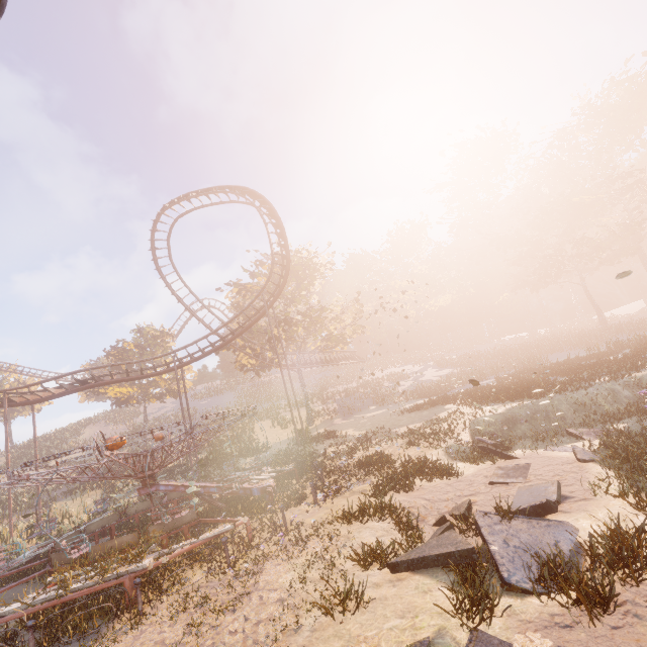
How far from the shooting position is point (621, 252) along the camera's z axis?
47.4 meters

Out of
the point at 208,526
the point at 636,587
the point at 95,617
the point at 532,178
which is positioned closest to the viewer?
the point at 636,587

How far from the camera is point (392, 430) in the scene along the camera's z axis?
71.8 ft

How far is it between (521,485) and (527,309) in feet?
207

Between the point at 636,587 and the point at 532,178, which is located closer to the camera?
the point at 636,587

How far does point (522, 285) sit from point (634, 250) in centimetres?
1638

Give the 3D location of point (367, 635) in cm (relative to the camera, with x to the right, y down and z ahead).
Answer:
(72, 508, 527)

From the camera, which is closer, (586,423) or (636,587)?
(636,587)

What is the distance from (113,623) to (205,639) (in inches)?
107

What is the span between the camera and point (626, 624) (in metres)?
4.20

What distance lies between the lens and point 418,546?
7516mm

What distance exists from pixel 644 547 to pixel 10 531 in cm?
2909

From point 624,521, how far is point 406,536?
4.22m

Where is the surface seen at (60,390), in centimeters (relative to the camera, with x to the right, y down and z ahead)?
(-1809, 462, 2222)

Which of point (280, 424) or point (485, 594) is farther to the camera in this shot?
point (280, 424)

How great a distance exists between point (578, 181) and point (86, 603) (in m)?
69.1

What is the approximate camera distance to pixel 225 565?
28.1 ft

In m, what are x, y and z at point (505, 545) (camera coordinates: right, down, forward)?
(3.52, 4.28, 6.24)

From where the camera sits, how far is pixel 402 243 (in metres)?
60.6

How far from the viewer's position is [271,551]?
8648 millimetres

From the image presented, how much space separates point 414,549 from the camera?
6.95 meters

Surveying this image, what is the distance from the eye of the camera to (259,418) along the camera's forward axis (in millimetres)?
42188

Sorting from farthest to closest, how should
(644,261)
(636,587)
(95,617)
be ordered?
(644,261)
(95,617)
(636,587)
